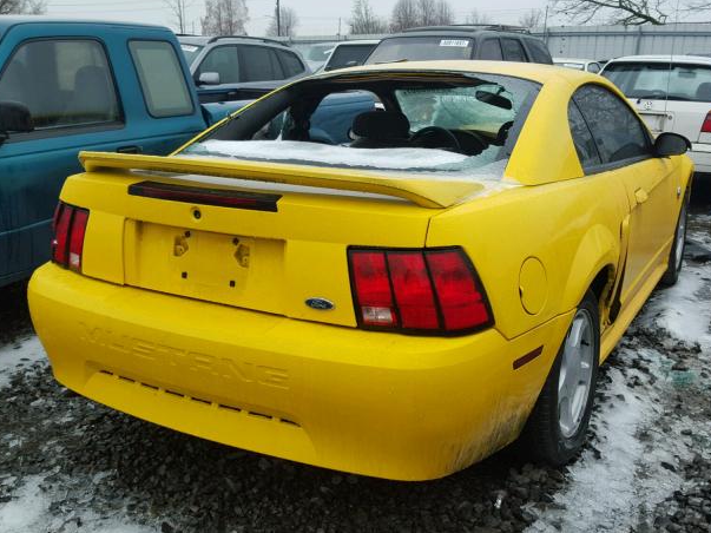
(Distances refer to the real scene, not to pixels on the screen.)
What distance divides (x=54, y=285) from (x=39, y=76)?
2.13 metres

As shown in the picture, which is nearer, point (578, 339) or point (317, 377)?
point (317, 377)

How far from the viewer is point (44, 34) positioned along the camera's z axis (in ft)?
13.6

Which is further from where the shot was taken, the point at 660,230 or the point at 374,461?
the point at 660,230

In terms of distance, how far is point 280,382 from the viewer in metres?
2.03

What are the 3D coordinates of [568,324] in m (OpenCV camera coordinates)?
(0.73, 0.20, 2.43)

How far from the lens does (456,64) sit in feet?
10.5

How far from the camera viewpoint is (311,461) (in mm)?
2111

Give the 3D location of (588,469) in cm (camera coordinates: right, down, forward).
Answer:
(89, 78, 272)

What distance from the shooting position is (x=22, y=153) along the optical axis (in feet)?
12.6

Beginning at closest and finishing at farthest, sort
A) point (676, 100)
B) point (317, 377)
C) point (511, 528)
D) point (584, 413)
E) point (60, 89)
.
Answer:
point (317, 377), point (511, 528), point (584, 413), point (60, 89), point (676, 100)

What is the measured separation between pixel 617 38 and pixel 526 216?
29749 mm

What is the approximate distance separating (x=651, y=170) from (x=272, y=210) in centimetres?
241

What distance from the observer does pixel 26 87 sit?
4.02 meters

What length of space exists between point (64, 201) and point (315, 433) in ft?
4.35

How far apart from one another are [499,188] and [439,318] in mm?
599

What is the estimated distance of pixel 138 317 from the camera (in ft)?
7.36

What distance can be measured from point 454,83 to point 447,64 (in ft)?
0.58

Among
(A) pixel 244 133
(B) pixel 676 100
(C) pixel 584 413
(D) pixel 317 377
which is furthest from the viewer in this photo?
(B) pixel 676 100

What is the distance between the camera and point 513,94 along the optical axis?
9.51 ft

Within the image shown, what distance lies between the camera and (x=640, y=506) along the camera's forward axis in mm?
2483

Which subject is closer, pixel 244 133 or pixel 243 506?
pixel 243 506

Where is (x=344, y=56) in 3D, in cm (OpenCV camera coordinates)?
(-19, -382, 1295)
